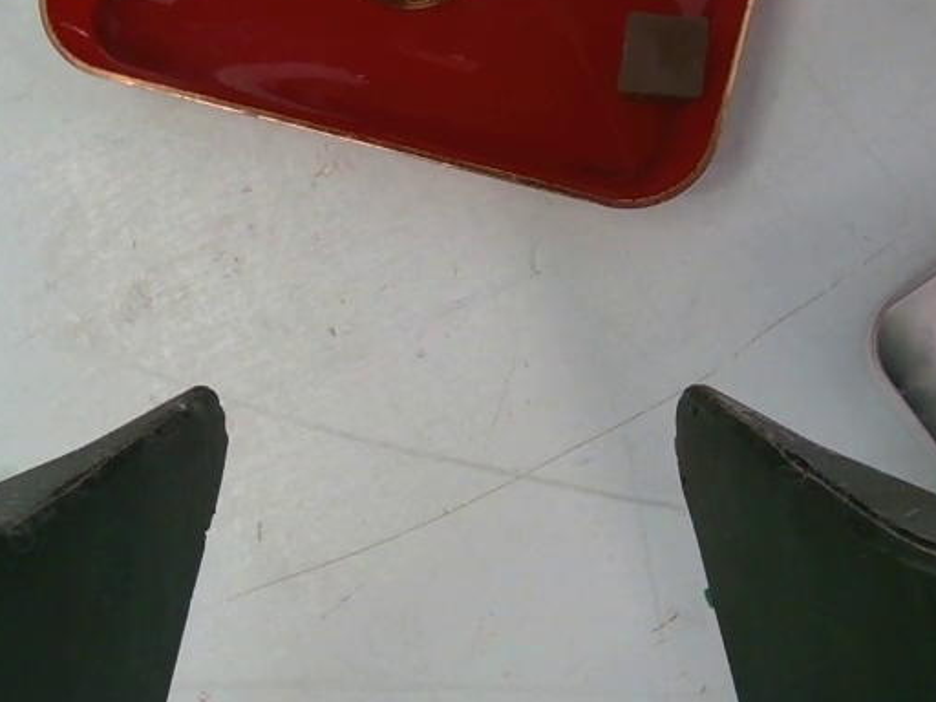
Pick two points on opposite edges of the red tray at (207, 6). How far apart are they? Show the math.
Physical span ≈ 23.9 cm
Opposite edges: (52, 38), (743, 38)
Apparent span = 743 - 52 = 691 px
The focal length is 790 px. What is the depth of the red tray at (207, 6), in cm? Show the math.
Depth = focal length × physical span / apparent span = 790 × 23.9 / 691 = 27.3 cm
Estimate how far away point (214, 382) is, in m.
0.286
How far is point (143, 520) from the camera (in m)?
0.111
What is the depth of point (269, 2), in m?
0.289
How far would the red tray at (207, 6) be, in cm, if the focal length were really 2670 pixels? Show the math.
Depth = focal length × physical span / apparent span = 2670 × 23.9 / 691 = 92.3 cm
